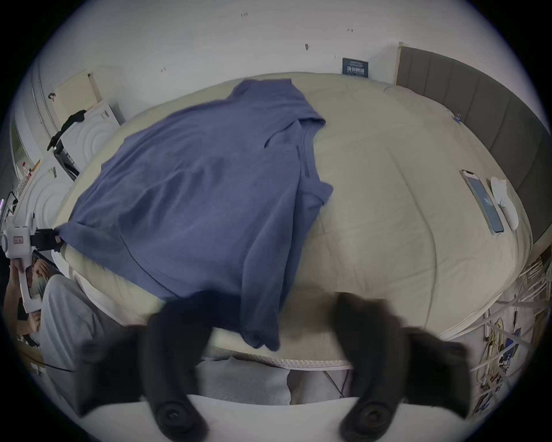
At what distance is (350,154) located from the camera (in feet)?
0.619

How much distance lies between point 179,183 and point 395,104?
578 millimetres

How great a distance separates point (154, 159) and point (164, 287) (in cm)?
31.8

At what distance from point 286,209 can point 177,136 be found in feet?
1.297

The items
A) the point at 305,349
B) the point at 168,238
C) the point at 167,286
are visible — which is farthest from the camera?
the point at 168,238

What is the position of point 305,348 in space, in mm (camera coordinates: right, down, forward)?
(22, 93, 95)

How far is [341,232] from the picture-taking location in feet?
0.443

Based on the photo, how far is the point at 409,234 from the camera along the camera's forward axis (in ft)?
0.408

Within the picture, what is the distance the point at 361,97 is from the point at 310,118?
0.803 feet

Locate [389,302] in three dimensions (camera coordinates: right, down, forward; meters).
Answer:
(0.090, 0.065, 0.099)

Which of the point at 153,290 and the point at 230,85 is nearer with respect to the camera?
the point at 153,290

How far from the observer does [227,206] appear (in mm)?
207

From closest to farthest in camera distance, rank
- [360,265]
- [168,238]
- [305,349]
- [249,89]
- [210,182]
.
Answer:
[305,349] → [360,265] → [168,238] → [210,182] → [249,89]

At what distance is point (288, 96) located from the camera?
0.307m

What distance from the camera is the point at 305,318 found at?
0.346ft

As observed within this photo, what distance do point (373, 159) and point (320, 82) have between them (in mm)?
487

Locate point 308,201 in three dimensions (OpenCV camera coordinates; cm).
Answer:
(3.7, -2.3, 18.4)

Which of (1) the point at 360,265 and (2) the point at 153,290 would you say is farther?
(2) the point at 153,290

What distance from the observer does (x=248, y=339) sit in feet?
0.434

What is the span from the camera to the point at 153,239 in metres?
0.196

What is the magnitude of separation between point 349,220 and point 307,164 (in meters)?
0.099

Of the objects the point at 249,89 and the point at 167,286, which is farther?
the point at 249,89

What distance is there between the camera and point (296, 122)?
23.3 centimetres
